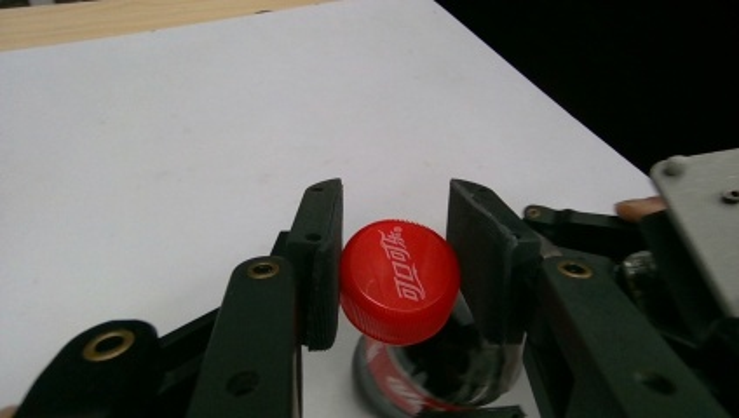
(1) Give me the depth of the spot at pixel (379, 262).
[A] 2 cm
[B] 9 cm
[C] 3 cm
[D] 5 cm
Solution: B
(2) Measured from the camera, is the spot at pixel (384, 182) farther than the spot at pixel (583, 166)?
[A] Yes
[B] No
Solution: B
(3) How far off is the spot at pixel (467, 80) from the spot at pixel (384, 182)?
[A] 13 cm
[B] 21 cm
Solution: B
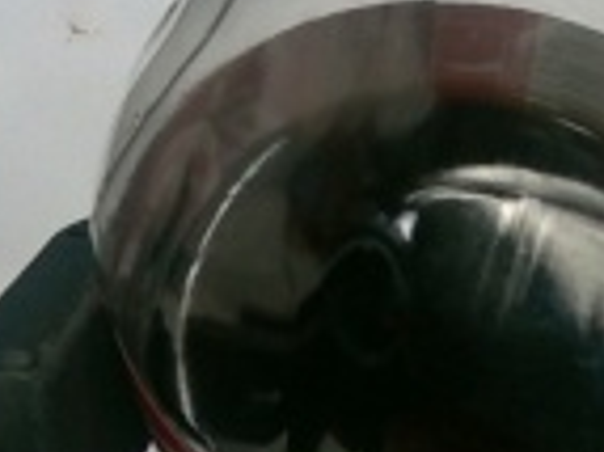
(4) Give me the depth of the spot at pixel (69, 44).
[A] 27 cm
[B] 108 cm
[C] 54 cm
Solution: A
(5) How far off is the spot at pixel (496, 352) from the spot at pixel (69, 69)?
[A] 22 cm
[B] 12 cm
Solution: A
